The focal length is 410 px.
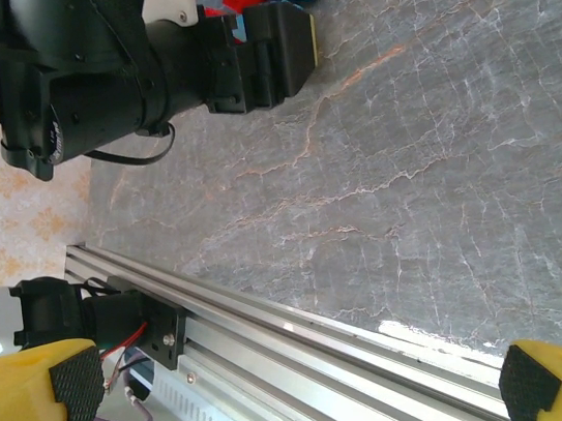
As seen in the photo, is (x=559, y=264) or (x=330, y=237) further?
(x=330, y=237)

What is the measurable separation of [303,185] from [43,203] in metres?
0.58

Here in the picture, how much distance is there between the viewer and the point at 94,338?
0.44 meters

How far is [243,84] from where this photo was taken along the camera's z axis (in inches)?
9.96

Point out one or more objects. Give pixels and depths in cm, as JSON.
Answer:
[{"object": "aluminium rail", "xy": [305, 343], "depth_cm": 32.0}]

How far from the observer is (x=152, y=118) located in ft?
0.77

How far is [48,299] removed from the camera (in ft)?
1.35

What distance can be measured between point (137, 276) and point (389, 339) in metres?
0.37

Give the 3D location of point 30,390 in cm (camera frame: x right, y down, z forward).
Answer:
(-4.4, 3.2, 7.3)

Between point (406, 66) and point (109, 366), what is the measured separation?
0.53m

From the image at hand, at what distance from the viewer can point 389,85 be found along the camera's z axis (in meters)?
0.27

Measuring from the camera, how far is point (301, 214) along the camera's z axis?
0.33 metres

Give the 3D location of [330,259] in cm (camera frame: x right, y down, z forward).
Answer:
(3.7, 3.6, 30.2)

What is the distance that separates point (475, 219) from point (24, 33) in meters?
0.23

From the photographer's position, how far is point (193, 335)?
0.44m

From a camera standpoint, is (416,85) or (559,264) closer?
(559,264)

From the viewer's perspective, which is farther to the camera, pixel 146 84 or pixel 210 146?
pixel 210 146

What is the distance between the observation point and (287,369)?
1.092 feet
